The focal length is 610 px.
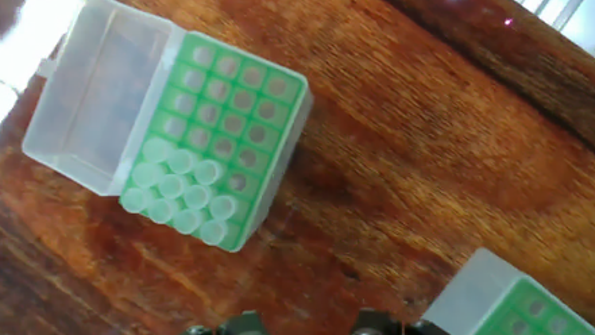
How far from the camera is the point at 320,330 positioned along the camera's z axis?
21.15 inches

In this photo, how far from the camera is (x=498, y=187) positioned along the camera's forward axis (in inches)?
20.41

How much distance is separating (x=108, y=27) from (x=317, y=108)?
180 millimetres

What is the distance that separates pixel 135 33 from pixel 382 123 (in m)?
0.215

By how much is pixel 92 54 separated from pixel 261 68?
150mm

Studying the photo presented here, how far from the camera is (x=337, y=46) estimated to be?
0.522 m

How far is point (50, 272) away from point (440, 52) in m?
0.392

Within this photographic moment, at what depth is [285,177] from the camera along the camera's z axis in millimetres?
532

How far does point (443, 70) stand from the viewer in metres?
0.516

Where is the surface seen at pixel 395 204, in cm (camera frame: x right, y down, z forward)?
(8.6, 3.2, 52.6)

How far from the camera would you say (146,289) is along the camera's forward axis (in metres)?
0.547

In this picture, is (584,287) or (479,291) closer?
(479,291)

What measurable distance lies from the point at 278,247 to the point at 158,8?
23.3 centimetres

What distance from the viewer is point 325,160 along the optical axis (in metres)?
0.528

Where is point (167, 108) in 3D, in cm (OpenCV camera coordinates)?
(-8.4, -3.8, 39.6)

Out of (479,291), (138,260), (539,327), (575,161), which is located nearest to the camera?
(539,327)

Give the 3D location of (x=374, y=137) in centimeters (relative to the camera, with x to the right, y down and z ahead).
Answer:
(6.7, -2.6, 52.4)

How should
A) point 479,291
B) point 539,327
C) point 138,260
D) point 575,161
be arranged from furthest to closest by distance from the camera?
point 138,260 > point 575,161 > point 479,291 > point 539,327

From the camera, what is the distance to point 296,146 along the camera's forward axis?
52.9cm

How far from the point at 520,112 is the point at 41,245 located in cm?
43.4

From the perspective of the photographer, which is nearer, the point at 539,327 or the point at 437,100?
the point at 539,327

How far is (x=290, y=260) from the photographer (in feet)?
1.757

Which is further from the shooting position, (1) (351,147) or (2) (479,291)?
(1) (351,147)
